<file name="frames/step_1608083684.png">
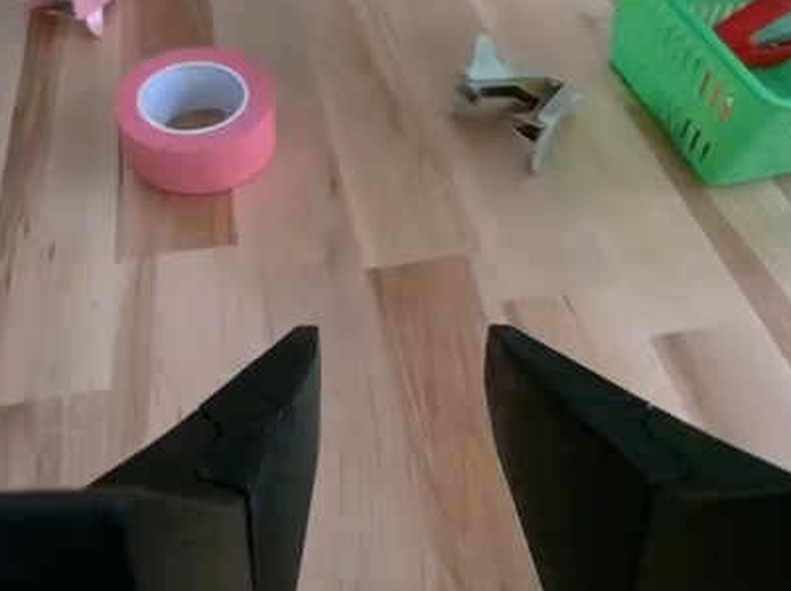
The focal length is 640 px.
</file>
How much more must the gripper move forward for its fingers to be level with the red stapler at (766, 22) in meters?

0.207

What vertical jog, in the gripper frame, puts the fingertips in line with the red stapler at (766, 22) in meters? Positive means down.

-0.048

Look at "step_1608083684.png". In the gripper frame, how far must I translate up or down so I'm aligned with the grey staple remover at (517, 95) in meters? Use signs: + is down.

-0.019

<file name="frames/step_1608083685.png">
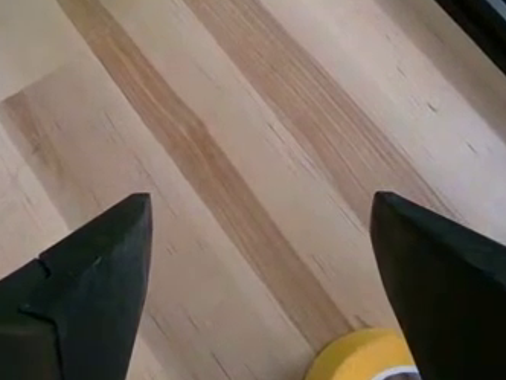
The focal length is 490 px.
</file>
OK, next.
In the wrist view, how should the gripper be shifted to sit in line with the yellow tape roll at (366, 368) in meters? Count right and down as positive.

0.034, 0.068

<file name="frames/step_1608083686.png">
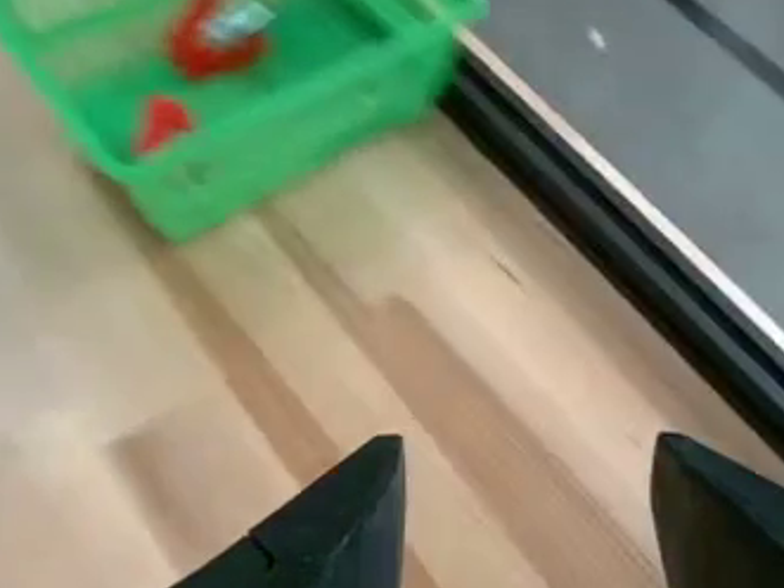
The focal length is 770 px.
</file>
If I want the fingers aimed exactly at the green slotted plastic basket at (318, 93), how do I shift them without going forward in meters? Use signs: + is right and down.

-0.061, -0.041

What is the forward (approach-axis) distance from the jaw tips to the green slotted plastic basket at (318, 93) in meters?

0.173

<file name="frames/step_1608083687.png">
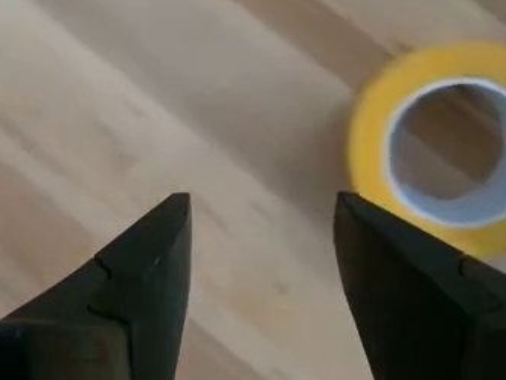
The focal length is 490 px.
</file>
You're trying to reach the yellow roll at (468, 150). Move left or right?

right

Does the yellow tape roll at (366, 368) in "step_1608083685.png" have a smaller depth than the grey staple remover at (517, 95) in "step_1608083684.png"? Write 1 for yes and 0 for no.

1

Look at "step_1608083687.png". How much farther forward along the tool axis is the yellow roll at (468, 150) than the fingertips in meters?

0.049

